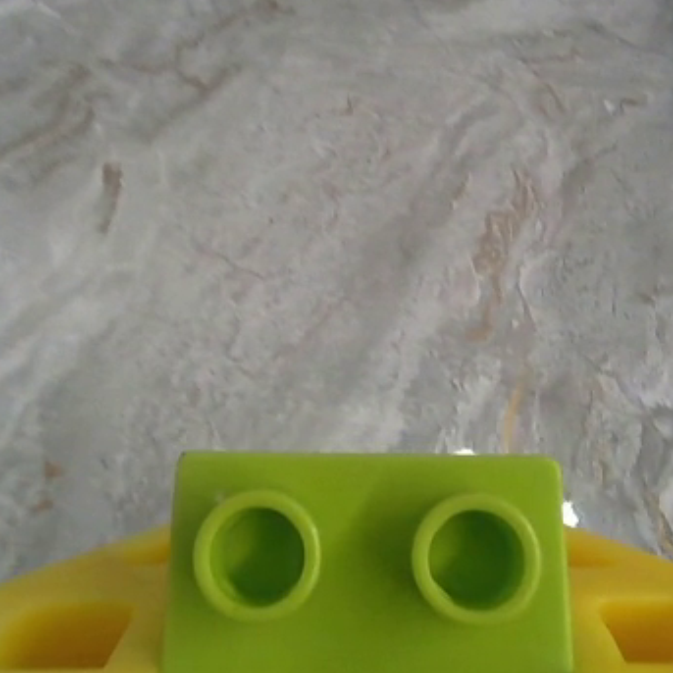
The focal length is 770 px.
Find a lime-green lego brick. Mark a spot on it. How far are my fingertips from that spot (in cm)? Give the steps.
Where the fingertips would meet: at (363, 563), depth ≈ 9.3 cm
Lime-green lego brick: at (363, 597), depth ≈ 5.8 cm
Forward = object depth − fingertip depth = 5.8 − 9.3 = -3.5 cm
Right of the fingertips ≈ 0.0 cm
Down from the fingertips ≈ -1.0 cm
Total distance = √(forward² + right² + down²) = √((-3.5)² + 0.0² + (-1.0)²) = 3.6 cm
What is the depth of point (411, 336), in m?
0.23
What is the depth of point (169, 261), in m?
0.21
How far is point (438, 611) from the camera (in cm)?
5.5
